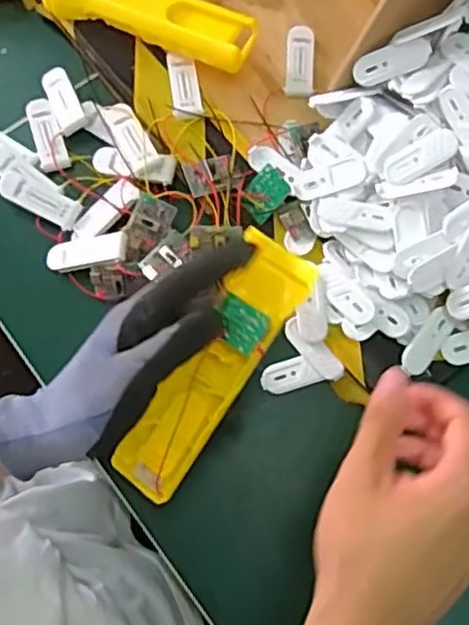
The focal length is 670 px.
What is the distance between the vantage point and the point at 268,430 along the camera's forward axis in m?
0.443

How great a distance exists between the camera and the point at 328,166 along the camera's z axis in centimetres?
44.0

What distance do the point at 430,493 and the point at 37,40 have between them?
0.436 metres

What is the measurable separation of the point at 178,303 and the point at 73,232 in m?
0.135

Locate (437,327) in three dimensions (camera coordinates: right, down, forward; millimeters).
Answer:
(130, 10, 427)

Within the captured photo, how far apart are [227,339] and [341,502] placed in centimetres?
10.9

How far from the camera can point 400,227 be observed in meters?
0.422

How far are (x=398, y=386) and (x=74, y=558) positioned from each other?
0.290 m

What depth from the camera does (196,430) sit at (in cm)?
39.2

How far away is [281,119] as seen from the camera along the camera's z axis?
47.9cm

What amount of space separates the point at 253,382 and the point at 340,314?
0.073m

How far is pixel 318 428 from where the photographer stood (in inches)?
17.26

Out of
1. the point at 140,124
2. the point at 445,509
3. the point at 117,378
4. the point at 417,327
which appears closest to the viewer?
the point at 445,509

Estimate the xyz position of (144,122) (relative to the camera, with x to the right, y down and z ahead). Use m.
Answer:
(-0.064, -0.136, 0.486)

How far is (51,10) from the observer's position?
513 millimetres

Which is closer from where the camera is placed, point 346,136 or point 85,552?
point 346,136

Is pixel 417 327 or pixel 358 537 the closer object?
pixel 358 537

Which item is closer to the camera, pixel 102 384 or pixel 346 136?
pixel 102 384

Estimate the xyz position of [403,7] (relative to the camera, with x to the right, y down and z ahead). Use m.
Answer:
(0.102, -0.184, 0.402)

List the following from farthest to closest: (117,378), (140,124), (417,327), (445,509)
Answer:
(140,124) > (417,327) > (117,378) > (445,509)

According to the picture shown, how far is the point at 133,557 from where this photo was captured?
53.2 centimetres

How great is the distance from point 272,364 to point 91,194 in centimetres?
17.4

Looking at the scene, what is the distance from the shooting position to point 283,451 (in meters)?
0.438
